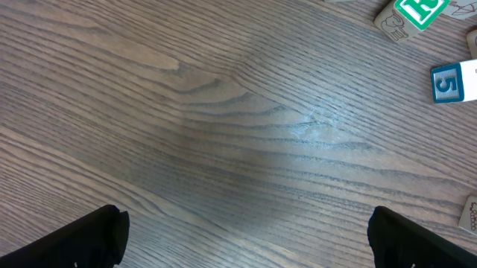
**Alignment to the green-faced block at (411, 15), two components please: lateral and vertical.**
That's 0.128 meters to the right and 0.074 meters up.

**how far till the fingertips are even with the green-faced block at (411, 15)**
Looks like 0.127 meters.

